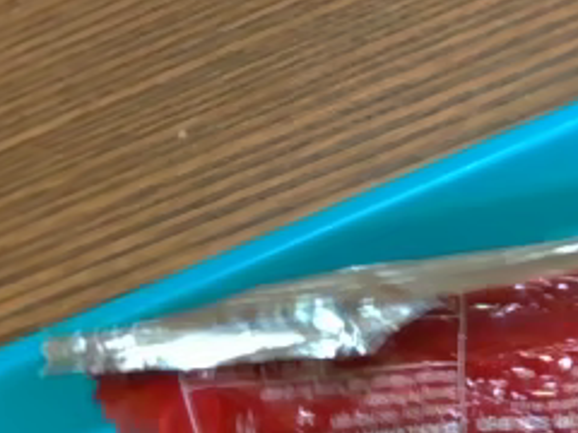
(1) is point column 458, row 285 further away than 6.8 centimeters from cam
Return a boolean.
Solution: True
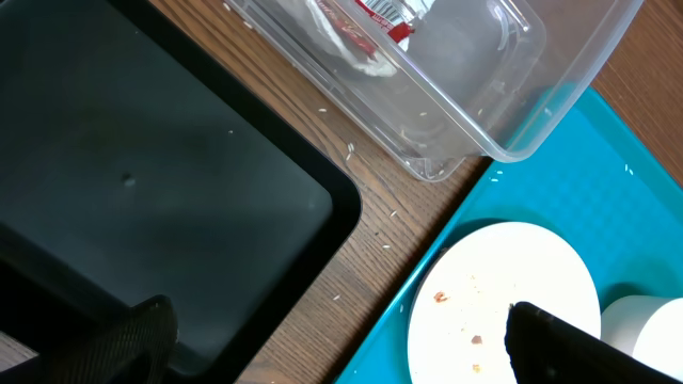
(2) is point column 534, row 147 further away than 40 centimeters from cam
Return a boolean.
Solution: False
